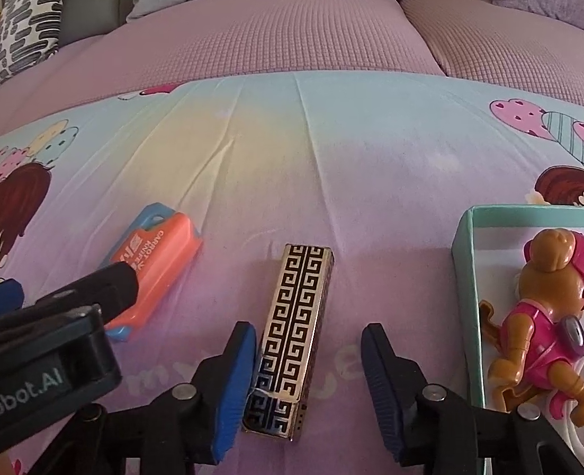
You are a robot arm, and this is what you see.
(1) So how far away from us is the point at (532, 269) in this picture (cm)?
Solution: The point at (532, 269) sits about 9.9 centimetres away.
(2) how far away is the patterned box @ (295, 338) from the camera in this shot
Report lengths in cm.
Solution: About 11.7 centimetres.
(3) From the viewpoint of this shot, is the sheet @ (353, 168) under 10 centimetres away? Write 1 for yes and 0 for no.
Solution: 0
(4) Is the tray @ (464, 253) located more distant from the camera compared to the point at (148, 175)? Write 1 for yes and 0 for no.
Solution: 0
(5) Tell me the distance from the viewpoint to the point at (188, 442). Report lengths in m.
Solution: 0.062 metres or so.
